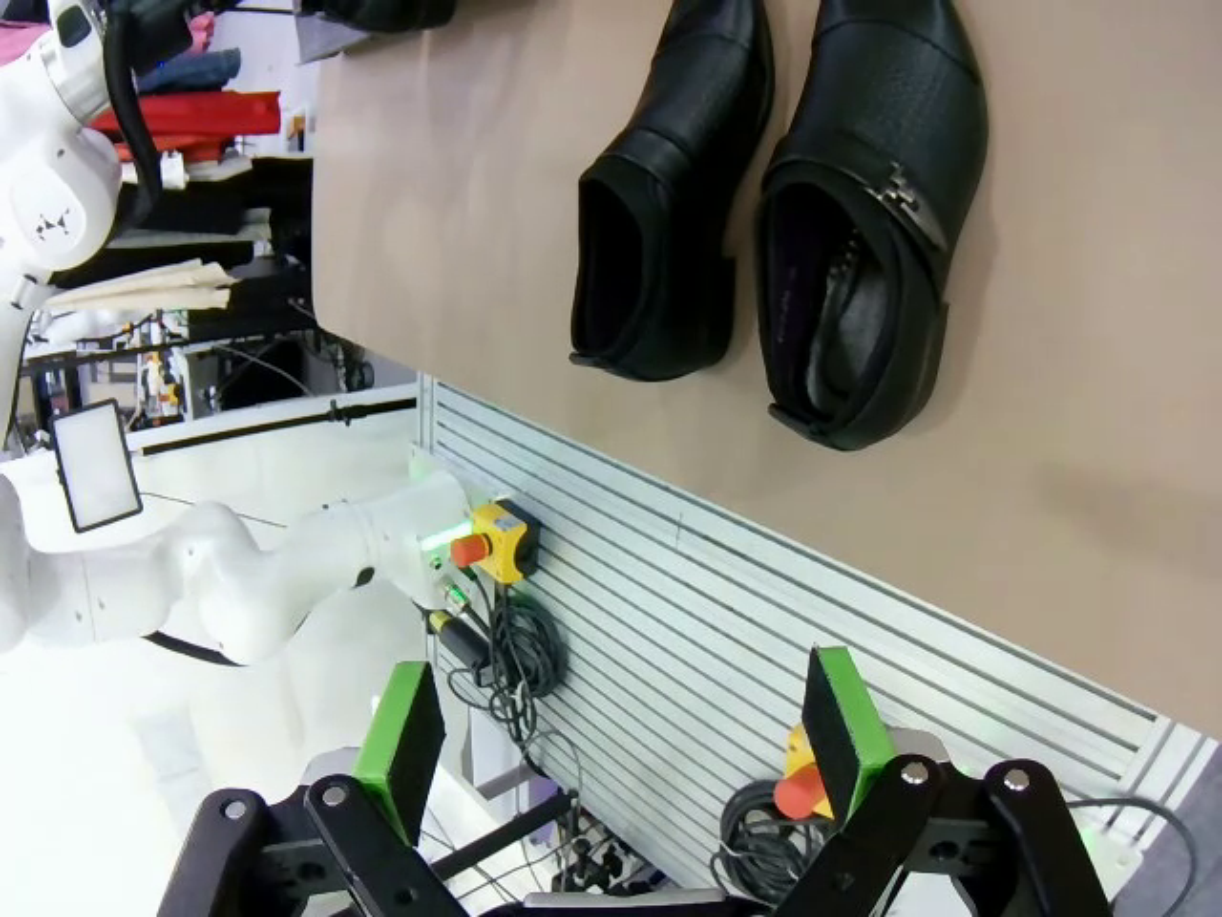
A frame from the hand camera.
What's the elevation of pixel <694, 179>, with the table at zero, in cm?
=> about 6.0 centimetres
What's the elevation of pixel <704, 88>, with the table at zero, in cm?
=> about 5.0 centimetres
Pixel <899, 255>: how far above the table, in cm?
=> about 7.6 centimetres
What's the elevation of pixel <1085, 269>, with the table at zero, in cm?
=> about 0.0 centimetres
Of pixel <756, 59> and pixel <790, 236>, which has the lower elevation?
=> pixel <756, 59>
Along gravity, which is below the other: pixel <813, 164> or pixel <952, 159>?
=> pixel <952, 159>
